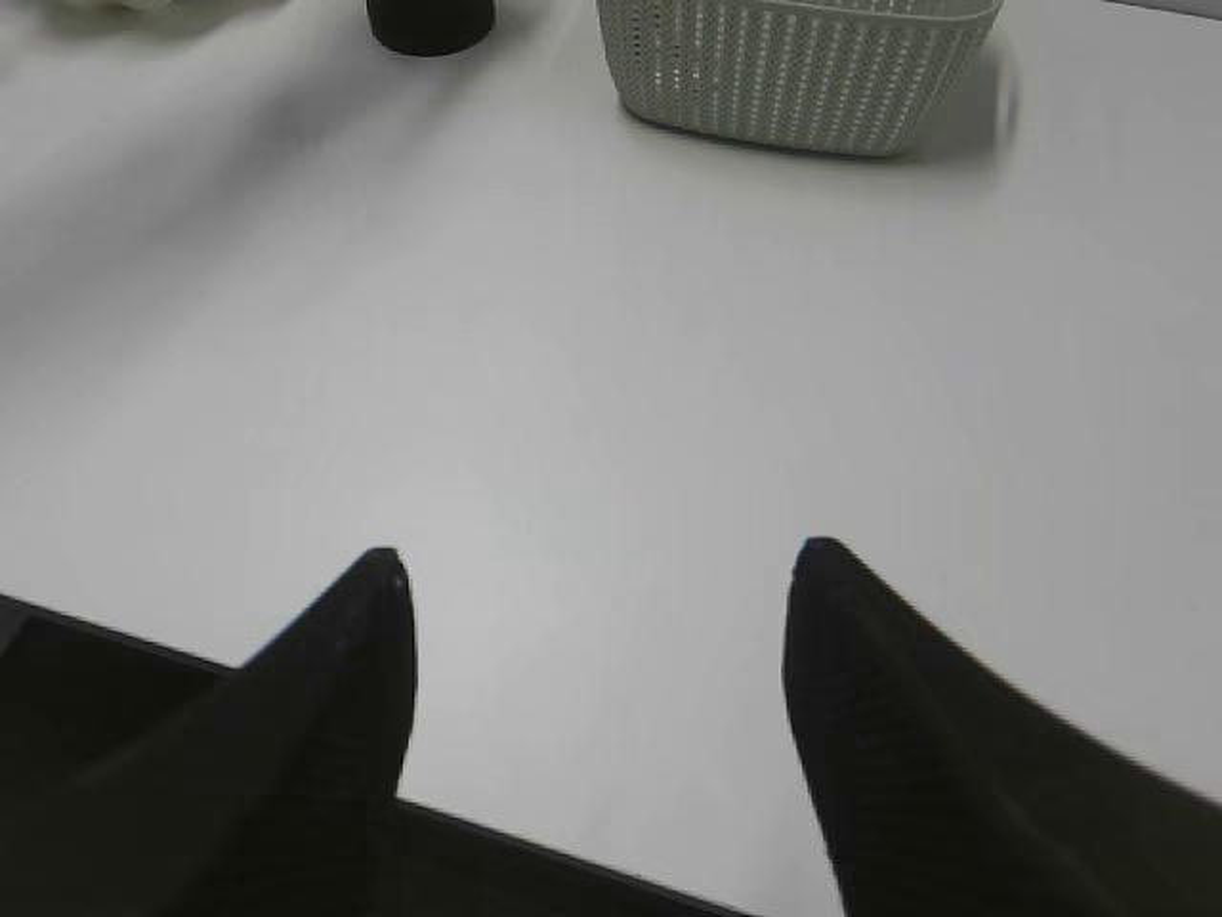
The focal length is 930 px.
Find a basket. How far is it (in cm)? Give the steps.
Pixel: (795, 67)
Edges: (611, 78), (961, 78)
Span in pixels = 961 − 611 = 350 px
Actual span ≈ 17.9 cm
Distance = focal length × actual span ÷ span in pixels = 930 × 17.9 ÷ 350 = 47.6 cm
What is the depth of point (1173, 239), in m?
0.48
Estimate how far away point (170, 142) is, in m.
0.52
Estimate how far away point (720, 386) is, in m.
0.42
